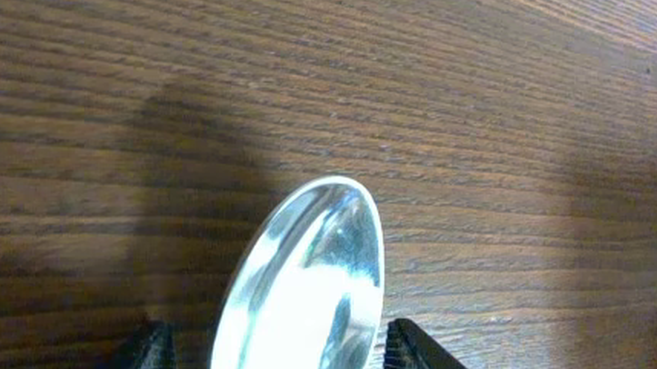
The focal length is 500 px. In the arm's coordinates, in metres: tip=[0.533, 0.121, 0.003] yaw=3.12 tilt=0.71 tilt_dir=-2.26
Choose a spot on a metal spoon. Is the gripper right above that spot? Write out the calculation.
Metal spoon: pixel (302, 308)
Spot straight below the gripper: (274, 345)
Offset right in the image ≈ 0.006 m
Offset up in the image ≈ 0.007 m
Image right, in the arm's axes = (cos(yaw), sin(yaw)) = (cos(3.12), sin(3.12)) = (-1.000, 0.022)
Image up, in the arm's axes = (-sin(yaw), cos(yaw)) = (-0.022, -1.000)
Move = offset right · image right + offset up · image up = 0.006 · (-1.000, 0.022) + 0.007 · (-0.022, -1.000) = (-0.006, -0.007) m
Target = tip + move = (0.533, 0.121) + (-0.006, -0.007) = (0.527, 0.114) m
Length of the move = √((-0.006)² + (-0.007)²) = 0.009 m
Lined up (within 0.02 m)? 0.009 < 0.02, so yes
